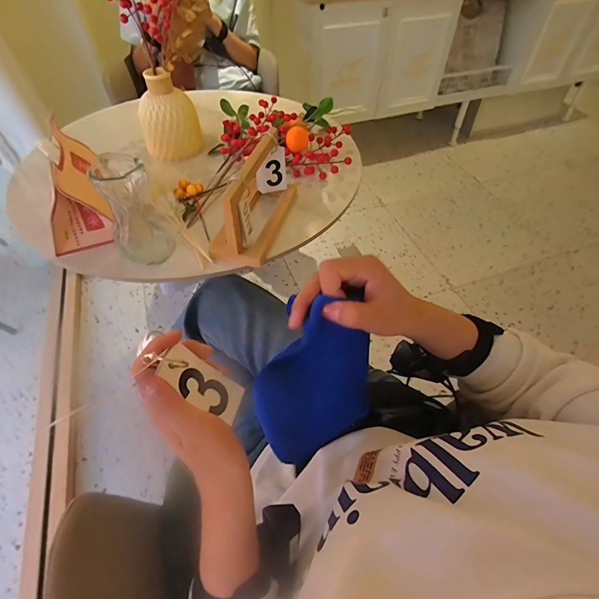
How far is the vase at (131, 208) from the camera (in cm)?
51.1
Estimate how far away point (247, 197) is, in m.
0.518
